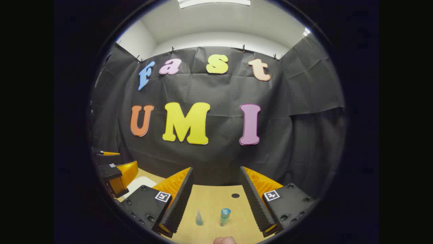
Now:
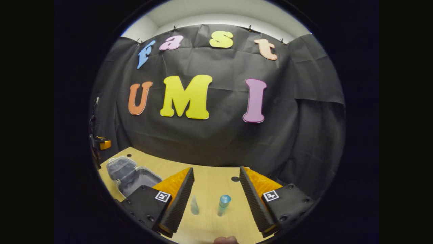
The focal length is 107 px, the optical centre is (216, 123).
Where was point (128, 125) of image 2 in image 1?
[130, 144]
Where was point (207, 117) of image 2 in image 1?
[206, 142]
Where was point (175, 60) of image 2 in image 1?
[174, 86]
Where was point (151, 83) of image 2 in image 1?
[152, 107]
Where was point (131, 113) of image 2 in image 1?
[134, 134]
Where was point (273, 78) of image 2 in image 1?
[266, 99]
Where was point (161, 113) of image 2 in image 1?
[164, 137]
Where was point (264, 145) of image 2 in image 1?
[261, 164]
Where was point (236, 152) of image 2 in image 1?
[235, 172]
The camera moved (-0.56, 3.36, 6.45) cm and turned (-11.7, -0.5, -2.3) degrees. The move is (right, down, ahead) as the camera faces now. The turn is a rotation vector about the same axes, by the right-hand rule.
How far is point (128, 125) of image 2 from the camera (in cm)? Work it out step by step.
In image 1: (130, 144)
Lens distortion: too large to triangulate
Depth by eye: about 73.2 cm
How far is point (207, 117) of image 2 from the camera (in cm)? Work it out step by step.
In image 1: (206, 142)
Lens distortion: small
Without the rotation = (206, 142) rotated by (11.7, 0.5, 2.3) degrees = (207, 120)
Parallax in y = 120 - 117 = 3 px, too small to triangulate
Depth by eye: about 66.2 cm
